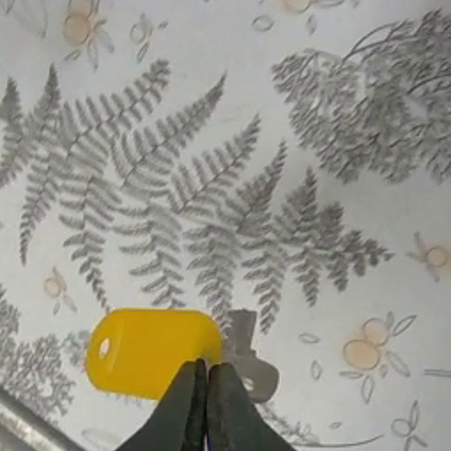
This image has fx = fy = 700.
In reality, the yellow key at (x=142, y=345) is 0.8in wide.
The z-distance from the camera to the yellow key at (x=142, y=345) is 6.6in.
